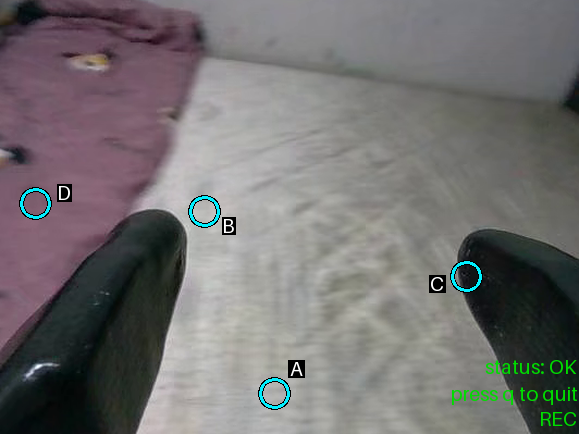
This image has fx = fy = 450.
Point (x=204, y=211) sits seventy-two centimetres from the camera.
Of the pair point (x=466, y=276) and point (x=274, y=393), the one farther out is point (x=274, y=393).
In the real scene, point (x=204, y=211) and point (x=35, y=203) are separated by twenty-four centimetres, point to point.
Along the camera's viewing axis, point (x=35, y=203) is sixty-three centimetres out.
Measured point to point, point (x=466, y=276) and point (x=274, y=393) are forty-two centimetres apart.
